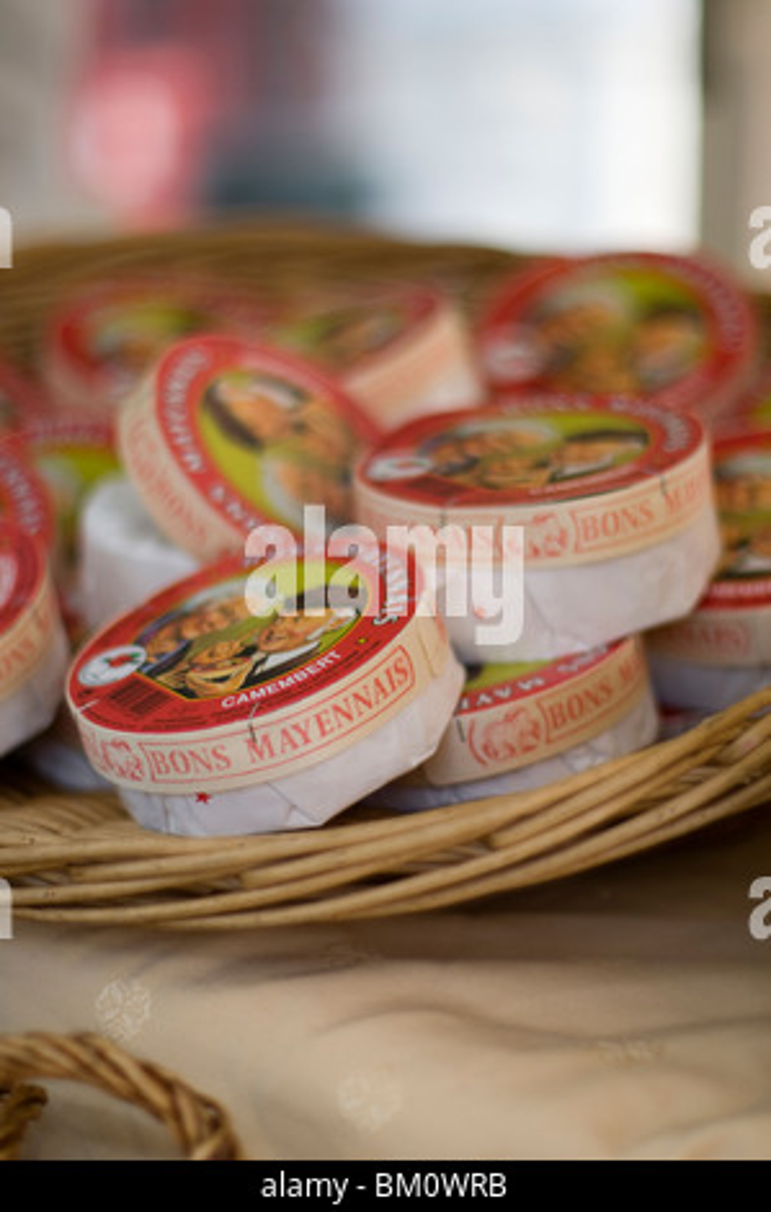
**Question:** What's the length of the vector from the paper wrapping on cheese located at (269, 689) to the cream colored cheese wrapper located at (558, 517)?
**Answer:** around 0.104m

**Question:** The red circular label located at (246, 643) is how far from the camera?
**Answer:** around 0.648m

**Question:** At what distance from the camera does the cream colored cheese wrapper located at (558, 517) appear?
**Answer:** around 0.644m

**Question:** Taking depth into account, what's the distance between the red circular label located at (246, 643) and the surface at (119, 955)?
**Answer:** around 0.101m

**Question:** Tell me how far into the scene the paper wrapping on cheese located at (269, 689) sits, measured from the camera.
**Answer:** around 0.610m

